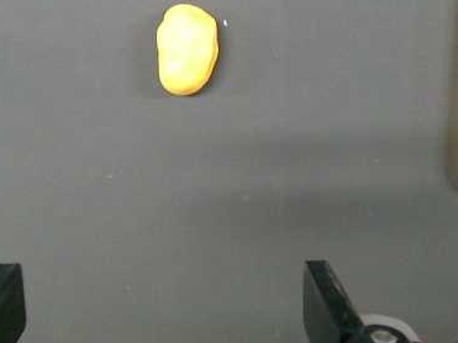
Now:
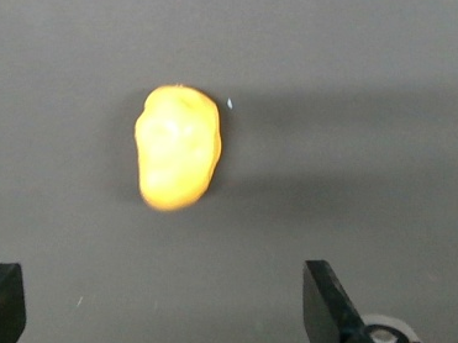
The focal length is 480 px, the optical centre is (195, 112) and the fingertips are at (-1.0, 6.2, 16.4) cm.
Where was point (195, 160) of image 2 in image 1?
[200, 53]
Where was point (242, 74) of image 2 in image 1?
[234, 1]
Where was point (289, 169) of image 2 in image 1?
[269, 72]
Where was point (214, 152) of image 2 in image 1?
[213, 50]
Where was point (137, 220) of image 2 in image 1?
[155, 116]
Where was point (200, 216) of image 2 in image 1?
[203, 108]
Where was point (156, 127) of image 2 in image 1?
[172, 31]
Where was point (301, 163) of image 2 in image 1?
[278, 67]
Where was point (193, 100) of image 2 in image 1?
[198, 13]
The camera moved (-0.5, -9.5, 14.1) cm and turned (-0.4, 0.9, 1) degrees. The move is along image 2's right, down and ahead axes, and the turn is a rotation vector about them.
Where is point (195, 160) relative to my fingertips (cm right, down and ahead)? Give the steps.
Match in image 1: (200, 53)
Lens distortion: small
Corrected for the turn = (200, 53) rotated by (0.4, -0.9, -1) degrees = (191, 50)
Shift in y = 50 − 160 = -110 px
Pixels from centre = 50 − 112 = -62 px
Depth = (focal length × move down − pixels from centre × move ahead) / shift = (480 × (-9.5) − (-62) × 14.1) / (-110) = (-4560 − (-874.2)) / (-110) = -3685.8 / (-110) = 33.5 cm
Right of the camera = (x − centre x) × depth / focal length = (195 − 195) × 33.5 / 480 = 0.0 cm
Down from the camera = (y − centre y) × depth / focal length = (160 − 112) × 33.5 / 480 = 3.4 cm
Offset = (right, down, depth) − fingertips = (0.0, 3.4, 33.5) − (-1.0, 6.2, 16.4) = (1.0, -2.8, 17.1) cm
Between the fingers? no
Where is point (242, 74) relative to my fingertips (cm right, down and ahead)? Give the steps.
Match in image 1: (234, 1)
Lens distortion: small
Corrected for the turn = (234, 1) rotated by (0.4, -0.9, -1) degrees = (225, -3)
Shift in y = -3 − 74 = -77 px
Pixels from centre = -3 − 112 = -115 px
Depth = (focal length × move down − pixels from centre × move ahead) / shift = (480 × (-9.5) − (-115) × 14.1) / (-77) = (-4560 − (-1621.5)) / (-77) = -2938.5 / (-77) = 38.2 cm
Right of the camera = (x − centre x) × depth / focal length = (242 − 195) × 38.2 / 480 = 3.7 cm
Down from the camera = (y − centre y) × depth / focal length = (74 − 112) × 38.2 / 480 = -3.0 cm
Offset = (right, down, depth) − fingertips = (3.7, -3.0, 38.2) − (-1.0, 6.2, 16.4) = (4.7, -9.2, 21.8) cm
Between the fingers? no
